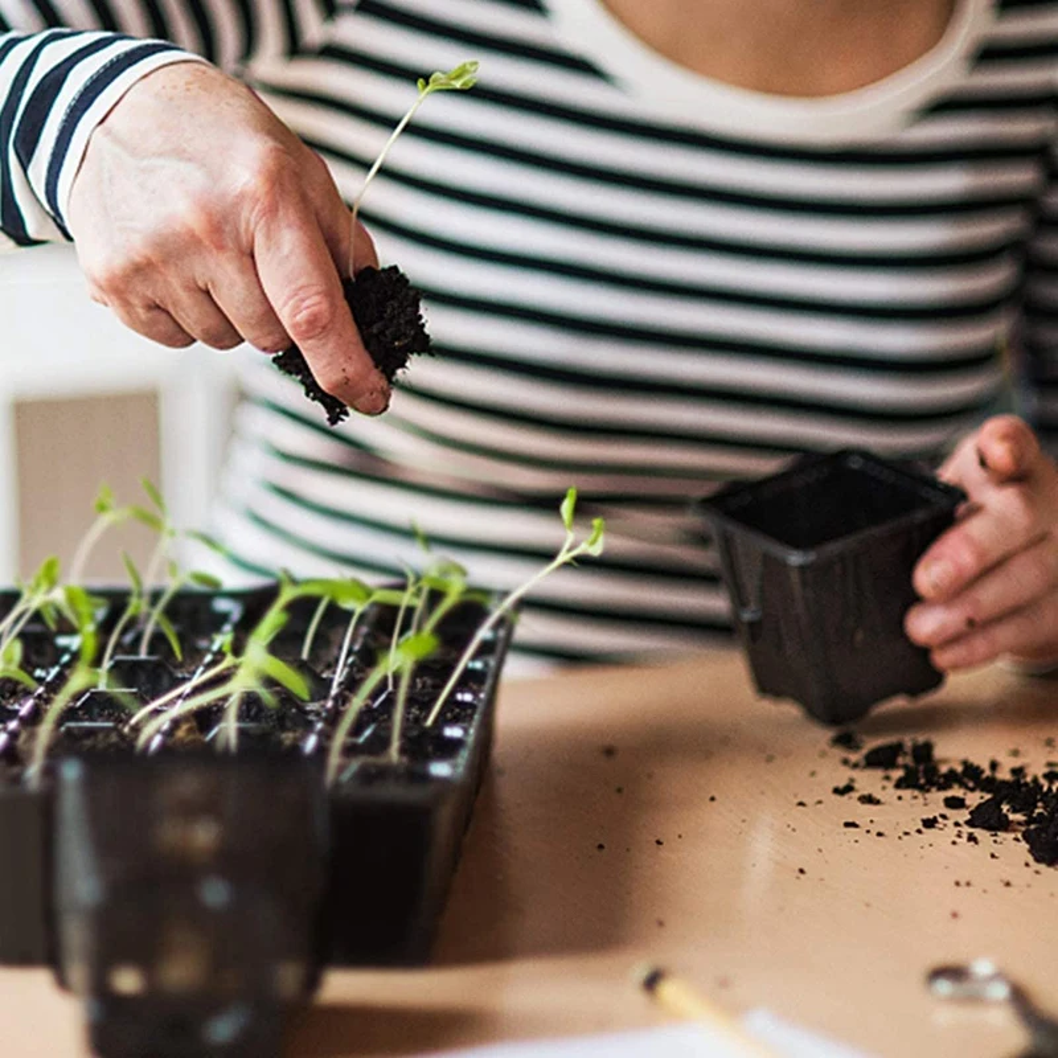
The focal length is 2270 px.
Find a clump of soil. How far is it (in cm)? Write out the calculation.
Pixel: (376, 328)
Endpoints: (308, 398), (413, 287)
Apparent size = √((413 - 308)² + (398 - 287)²) = 153 px
Real size ≈ 4.8 cm
Distance from the camera = focal length · real size / apparent size = 2270 · 4.8 / 153 = 71.2 cm
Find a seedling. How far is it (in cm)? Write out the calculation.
Pixel: (524, 589)
Endpoints: (426, 724), (593, 520)
Apparent size = √((593 - 426)² + (724 - 520)²) = 264 px
Real size ≈ 8.6 cm
Distance from the camera = focal length · real size / apparent size = 2270 · 8.6 / 264 = 73.9 cm
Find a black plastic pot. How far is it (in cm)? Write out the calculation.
Pixel: (831, 578)
Endpoints: (831, 454), (831, 721)
Apparent size = 721 - 454 = 267 px
Real size ≈ 9.8 cm
Distance from the camera = focal length · real size / apparent size = 2270 · 9.8 / 267 = 83.3 cm
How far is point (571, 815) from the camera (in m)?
0.77
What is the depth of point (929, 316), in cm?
98.9
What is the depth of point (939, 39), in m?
0.97
